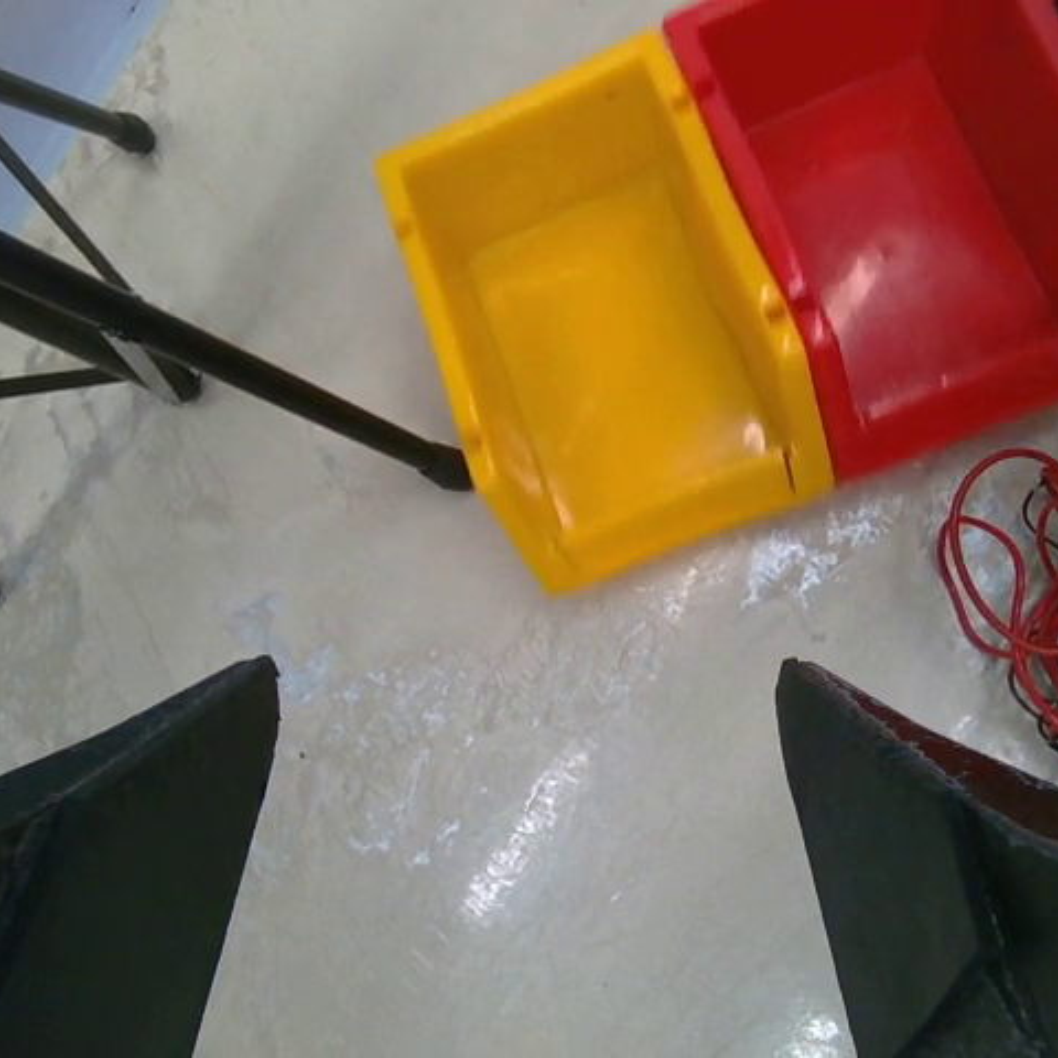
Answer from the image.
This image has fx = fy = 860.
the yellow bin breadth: 4.7 inches
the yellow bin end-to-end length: 7.3 inches
